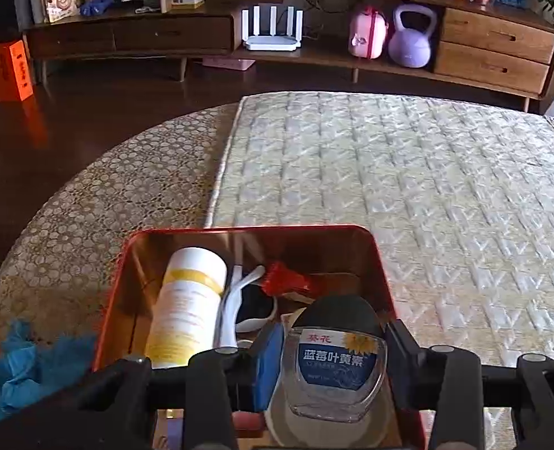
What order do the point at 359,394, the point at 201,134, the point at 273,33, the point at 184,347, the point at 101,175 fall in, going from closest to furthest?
the point at 359,394 < the point at 184,347 < the point at 101,175 < the point at 201,134 < the point at 273,33

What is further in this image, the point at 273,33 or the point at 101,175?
the point at 273,33

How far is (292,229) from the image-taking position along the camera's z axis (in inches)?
12.00

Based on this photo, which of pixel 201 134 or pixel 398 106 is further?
pixel 398 106

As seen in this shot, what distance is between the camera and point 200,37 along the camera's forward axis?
1653 millimetres

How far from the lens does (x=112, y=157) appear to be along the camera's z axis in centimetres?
50.4

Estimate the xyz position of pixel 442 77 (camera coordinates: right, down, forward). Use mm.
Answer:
(656, -609, 1539)

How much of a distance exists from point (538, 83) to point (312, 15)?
1.07 metres

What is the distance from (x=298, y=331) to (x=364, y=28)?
5.364ft

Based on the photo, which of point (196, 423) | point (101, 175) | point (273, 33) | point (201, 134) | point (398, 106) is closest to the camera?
point (196, 423)

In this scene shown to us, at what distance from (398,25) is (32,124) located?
1649 millimetres

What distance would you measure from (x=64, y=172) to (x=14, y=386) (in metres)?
1.32

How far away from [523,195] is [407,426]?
0.35 metres

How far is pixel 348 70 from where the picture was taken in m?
1.89

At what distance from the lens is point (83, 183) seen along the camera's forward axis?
464 millimetres

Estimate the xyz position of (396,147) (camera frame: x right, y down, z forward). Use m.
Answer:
(0.147, -0.097, 0.504)

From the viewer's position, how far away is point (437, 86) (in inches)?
64.52

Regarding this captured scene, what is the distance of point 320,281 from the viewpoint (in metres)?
0.33

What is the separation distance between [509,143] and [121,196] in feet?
1.69

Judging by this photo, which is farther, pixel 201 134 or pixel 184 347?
pixel 201 134

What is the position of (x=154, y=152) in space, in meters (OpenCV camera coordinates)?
(-0.155, -0.090, 0.508)

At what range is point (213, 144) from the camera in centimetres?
51.8

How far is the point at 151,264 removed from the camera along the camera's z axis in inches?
12.36
